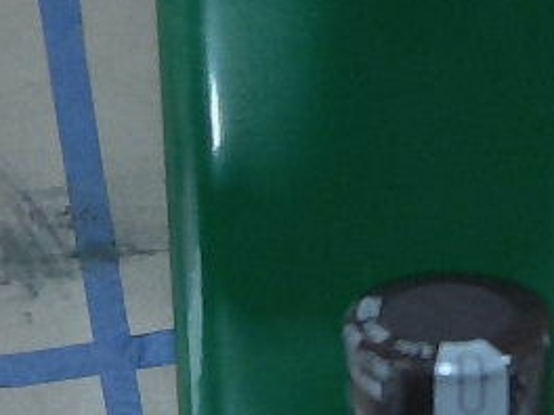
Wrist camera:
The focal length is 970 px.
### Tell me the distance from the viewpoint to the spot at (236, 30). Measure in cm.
19.7 cm

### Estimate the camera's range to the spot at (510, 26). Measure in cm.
19.8 cm

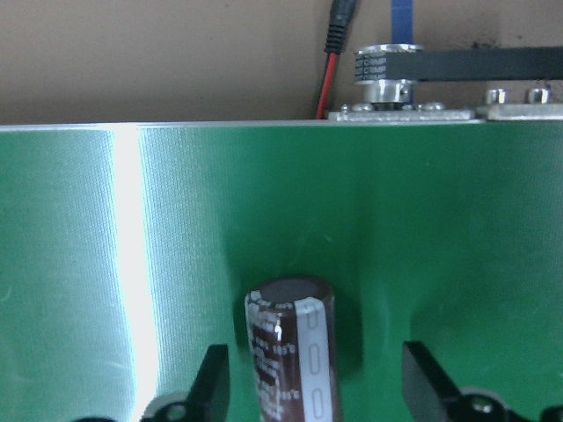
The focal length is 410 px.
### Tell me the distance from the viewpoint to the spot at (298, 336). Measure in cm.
13.2 cm

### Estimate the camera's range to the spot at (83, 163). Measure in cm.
14.5 cm

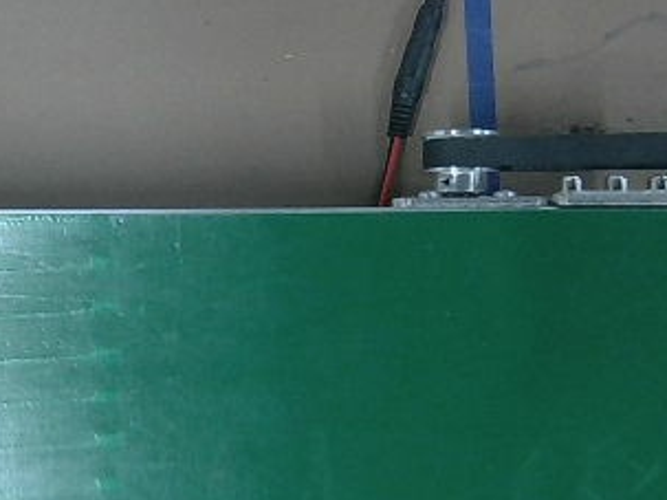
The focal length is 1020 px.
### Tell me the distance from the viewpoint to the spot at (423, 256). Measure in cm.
32.8 cm

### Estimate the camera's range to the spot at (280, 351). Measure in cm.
32.9 cm

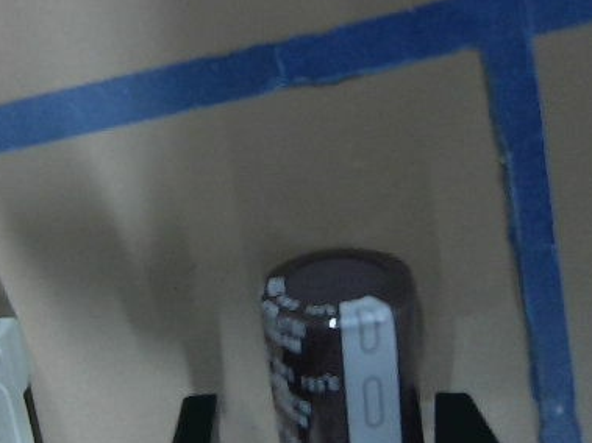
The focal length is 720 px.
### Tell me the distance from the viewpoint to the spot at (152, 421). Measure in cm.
17.4 cm

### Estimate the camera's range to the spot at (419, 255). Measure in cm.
15.6 cm

